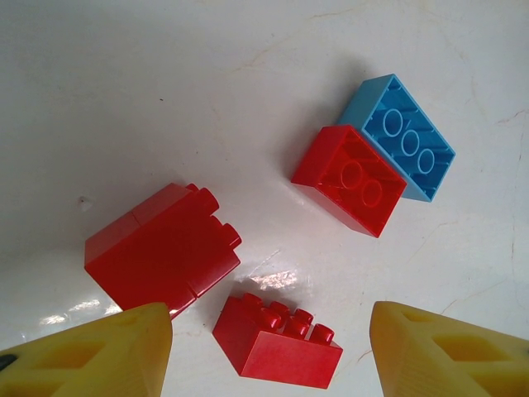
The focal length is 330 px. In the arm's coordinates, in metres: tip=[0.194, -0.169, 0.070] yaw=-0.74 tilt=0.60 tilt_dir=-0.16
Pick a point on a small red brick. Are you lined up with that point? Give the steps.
Small red brick: at (277, 343)
Where the gripper would land if it went straight down: (206, 264)
Gap right in the image ≈ 0.017 m
Gap up in the image ≈ -0.026 m
Image right, in the arm's axes = (cos(yaw), sin(yaw)) = (cos(-0.74), sin(-0.74)) = (0.738, -0.674)
Image up, in the arm's axes = (-sin(yaw), cos(yaw)) = (0.674, 0.738)
Move = gap right * image right + gap up * image up = 0.017 * (0.738, -0.674) + (-0.026) * (0.674, 0.738) = (-0.005, -0.031) m
New position = tip + move = (0.194, -0.169) + (-0.005, -0.031) = (0.189, -0.200) m
Distance to move = sqrt((-0.005)^2 + (-0.031)^2) = 0.031 m
Lined up (within 0.02 m)? 0.031 >= 0.02, so no
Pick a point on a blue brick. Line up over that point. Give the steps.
Blue brick: at (405, 136)
Where the gripper would land if it went straight down: (206, 264)
Gap right in the image ≈ 0.099 m
Gap up in the image ≈ 0.055 m
Image right, in the arm's axes = (cos(yaw), sin(yaw)) = (cos(-0.74), sin(-0.74)) = (0.738, -0.674)
Image up, in the arm's axes = (-sin(yaw), cos(yaw)) = (0.674, 0.738)
Move = gap right * image right + gap up * image up = 0.099 * (0.738, -0.674) + 0.055 * (0.674, 0.738) = (0.110, -0.026) m
New position = tip + move = (0.194, -0.169) + (0.110, -0.026) = (0.304, -0.195) m
Distance to move = sqrt(0.110^2 + (-0.026)^2) = 0.113 m
Lined up before moving (within 0.02 m)? 0.113 >= 0.02, so no
